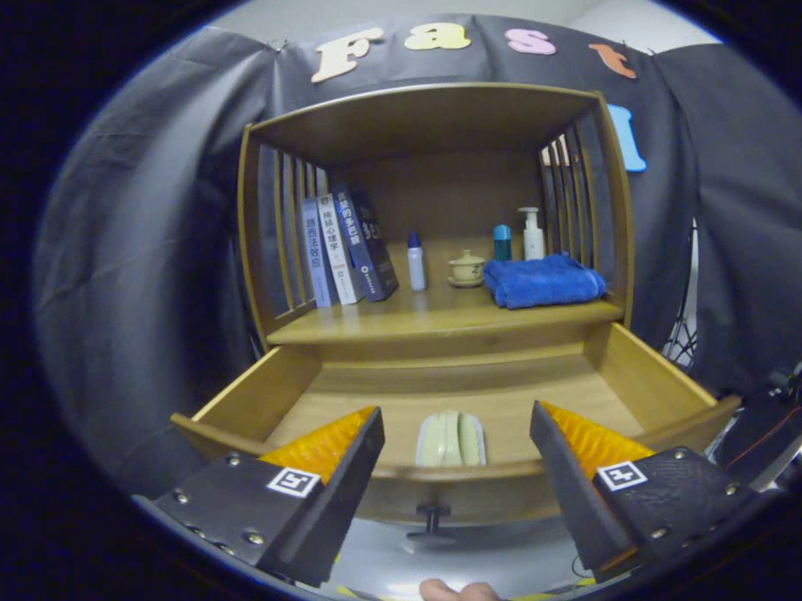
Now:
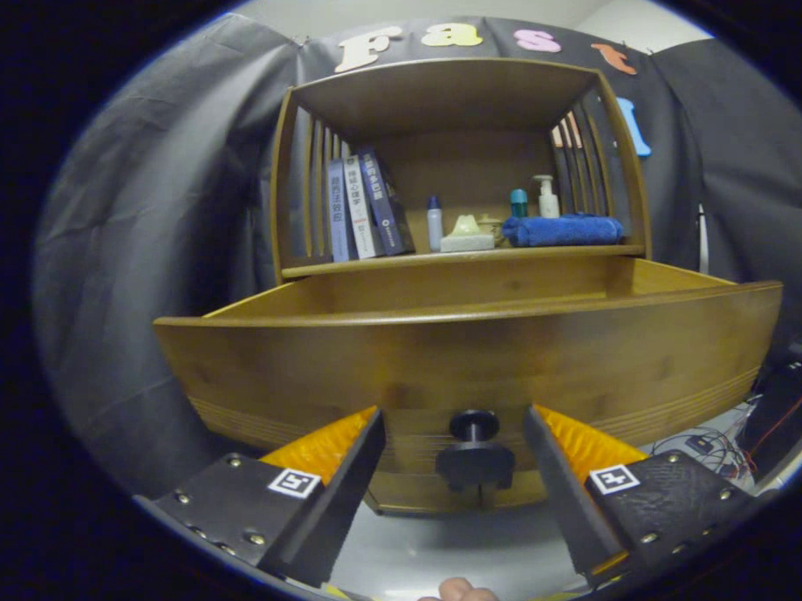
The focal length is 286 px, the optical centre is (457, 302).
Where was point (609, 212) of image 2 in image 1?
[593, 253]
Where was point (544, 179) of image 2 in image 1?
[529, 211]
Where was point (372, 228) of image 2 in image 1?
[351, 274]
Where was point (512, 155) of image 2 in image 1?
[498, 180]
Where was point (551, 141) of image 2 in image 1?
[540, 161]
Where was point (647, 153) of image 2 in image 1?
[641, 168]
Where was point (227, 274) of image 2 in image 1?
[216, 308]
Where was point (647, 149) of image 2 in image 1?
[641, 164]
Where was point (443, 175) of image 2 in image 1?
[425, 204]
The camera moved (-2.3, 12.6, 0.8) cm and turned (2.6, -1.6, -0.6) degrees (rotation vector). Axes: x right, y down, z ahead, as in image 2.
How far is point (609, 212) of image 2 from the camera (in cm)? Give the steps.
Match in image 1: (593, 253)
Lens distortion: too large to triangulate
Estimated depth ≈ 43.7 cm
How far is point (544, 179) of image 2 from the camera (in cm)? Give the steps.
Match in image 1: (529, 211)
Lens distortion: too large to triangulate
Estimated depth ≈ 58.3 cm
